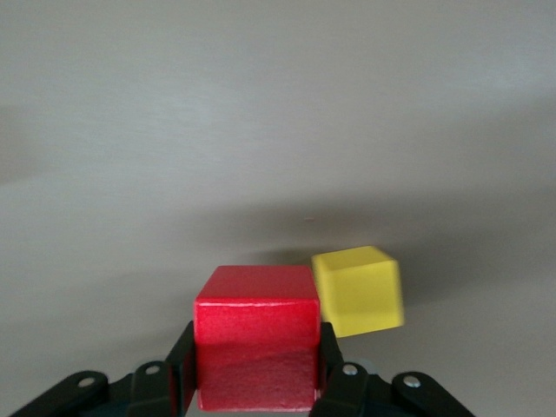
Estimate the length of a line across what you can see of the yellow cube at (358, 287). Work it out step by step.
True span: about 6.4 cm
Edges: (352, 248), (367, 332)
Apparent span = sqrt((367 - 352)^2 + (332 - 248)^2) = 85 px
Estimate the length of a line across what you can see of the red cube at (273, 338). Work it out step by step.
True span: about 5.0 cm
Edges: (195, 338), (319, 338)
Apparent span = 319 - 195 = 124 px
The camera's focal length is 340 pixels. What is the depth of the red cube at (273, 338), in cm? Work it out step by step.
Distance = focal length * true span / apparent span = 340 * 5.0 / 124 = 13.7 cm
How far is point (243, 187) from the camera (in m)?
0.27
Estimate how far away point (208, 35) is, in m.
0.25
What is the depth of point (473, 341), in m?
0.30
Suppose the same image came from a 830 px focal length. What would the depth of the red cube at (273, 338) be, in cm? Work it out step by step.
Distance = focal length * true span / apparent span = 830 * 5.0 / 124 = 33.5 cm
